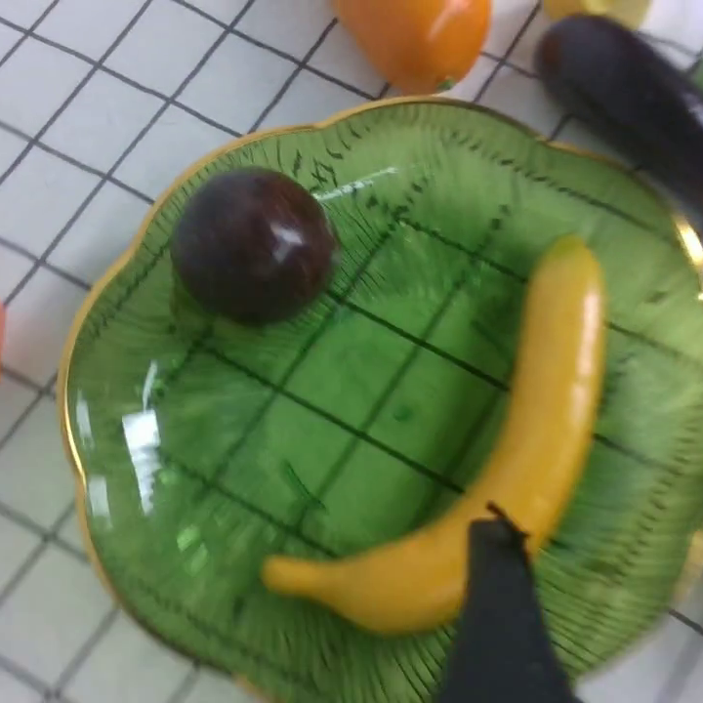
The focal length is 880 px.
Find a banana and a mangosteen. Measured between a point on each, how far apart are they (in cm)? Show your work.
Banana: pixel (529, 460), depth ≈ 30.0 cm
Mangosteen: pixel (252, 245), depth ≈ 30.1 cm
Offset in the image plane ≈ 12.0 cm
Depth offset = 30.1 − 30.0 = 0.1 cm
Straight-line distance = √(offset in the image plane² + depth offset²) = √(12.0² + 0.1²) = 12.0 cm
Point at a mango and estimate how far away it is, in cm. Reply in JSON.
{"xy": [417, 34], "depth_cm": 34.9}
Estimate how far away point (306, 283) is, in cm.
31.4
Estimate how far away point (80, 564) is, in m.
0.333
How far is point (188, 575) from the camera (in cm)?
31.5
